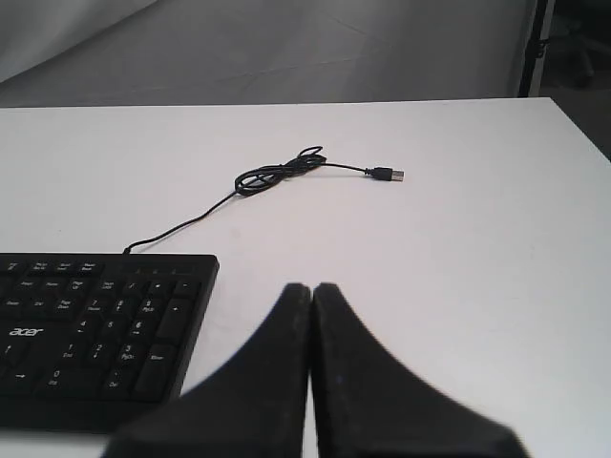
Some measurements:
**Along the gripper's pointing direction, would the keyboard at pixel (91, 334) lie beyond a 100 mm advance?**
Yep

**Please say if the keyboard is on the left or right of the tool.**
left

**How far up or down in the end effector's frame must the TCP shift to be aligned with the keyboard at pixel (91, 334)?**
111 mm down

